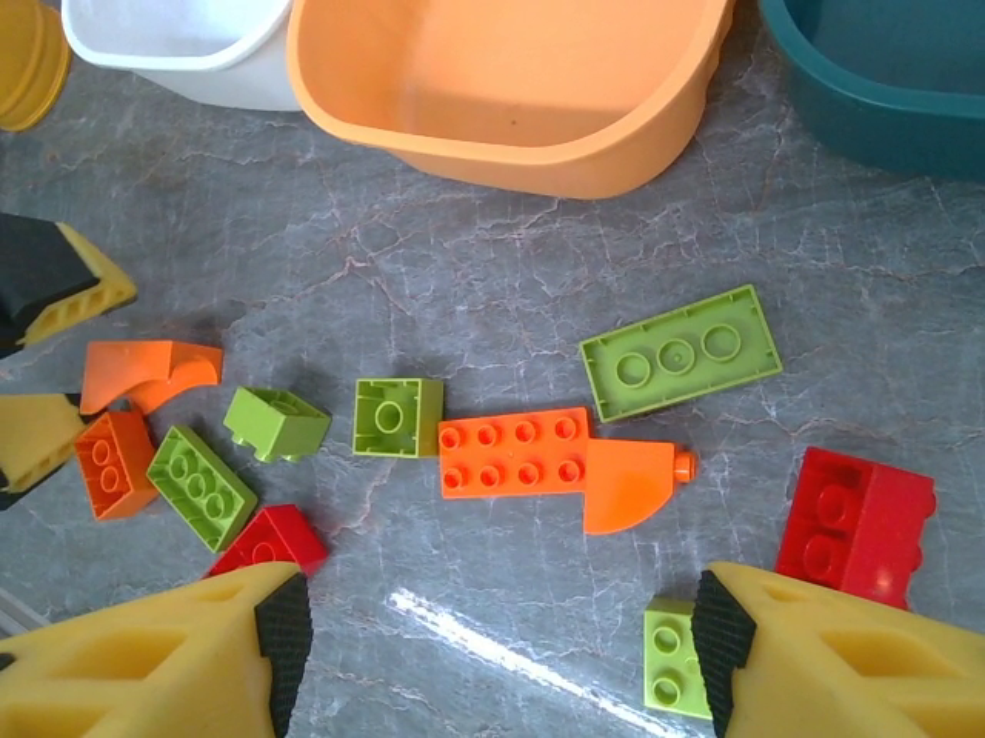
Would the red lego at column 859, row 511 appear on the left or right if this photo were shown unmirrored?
Right.
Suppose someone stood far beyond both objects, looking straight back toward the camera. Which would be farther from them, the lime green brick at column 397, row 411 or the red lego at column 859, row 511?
The red lego.
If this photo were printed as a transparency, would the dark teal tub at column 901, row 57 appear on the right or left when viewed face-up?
Right.
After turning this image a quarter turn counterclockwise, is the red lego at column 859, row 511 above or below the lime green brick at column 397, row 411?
Above.
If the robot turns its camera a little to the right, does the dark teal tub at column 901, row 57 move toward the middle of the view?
Yes.
